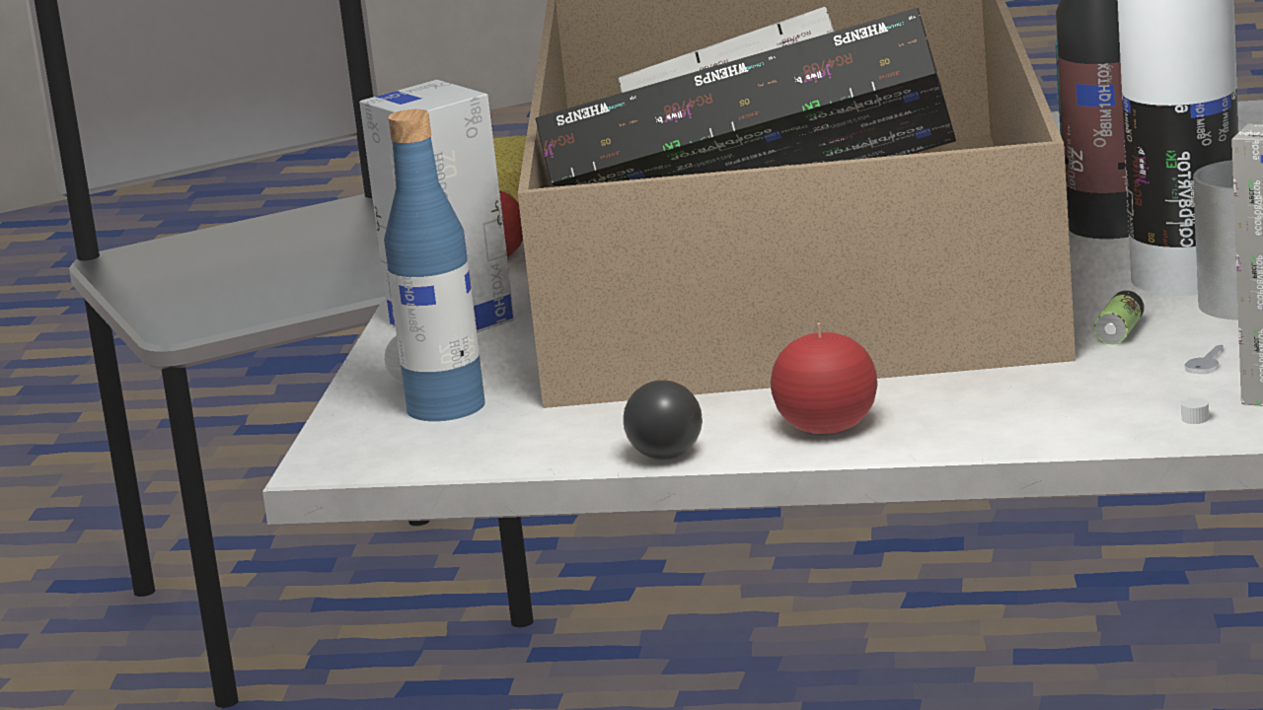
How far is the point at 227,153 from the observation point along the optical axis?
155.79 inches

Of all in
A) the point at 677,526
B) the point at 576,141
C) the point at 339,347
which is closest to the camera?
the point at 576,141

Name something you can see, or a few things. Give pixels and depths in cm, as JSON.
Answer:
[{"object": "box", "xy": [763, 110], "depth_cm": 238.6}, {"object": "cap", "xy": [1195, 410], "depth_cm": 220.8}]

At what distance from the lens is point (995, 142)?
285.5 centimetres

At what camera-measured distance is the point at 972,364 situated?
2352 mm

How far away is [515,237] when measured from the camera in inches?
105.81

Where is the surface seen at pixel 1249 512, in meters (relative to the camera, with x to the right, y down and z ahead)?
(0.780, 0.199, 3.972)

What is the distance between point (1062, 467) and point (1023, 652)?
1516 mm

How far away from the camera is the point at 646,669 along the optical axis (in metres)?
3.721

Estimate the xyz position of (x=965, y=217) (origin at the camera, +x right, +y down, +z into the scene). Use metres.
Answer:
(0.245, -0.101, 2.312)

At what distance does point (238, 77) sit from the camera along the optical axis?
3.934 m

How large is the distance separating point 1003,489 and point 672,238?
1.045 ft

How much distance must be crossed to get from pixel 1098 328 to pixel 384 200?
58.1 cm

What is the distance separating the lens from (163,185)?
5842 millimetres

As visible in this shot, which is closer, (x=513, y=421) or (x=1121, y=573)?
(x=513, y=421)

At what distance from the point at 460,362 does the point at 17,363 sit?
2760 millimetres

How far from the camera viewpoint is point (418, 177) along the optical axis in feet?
7.589

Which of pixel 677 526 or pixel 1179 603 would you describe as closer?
pixel 1179 603
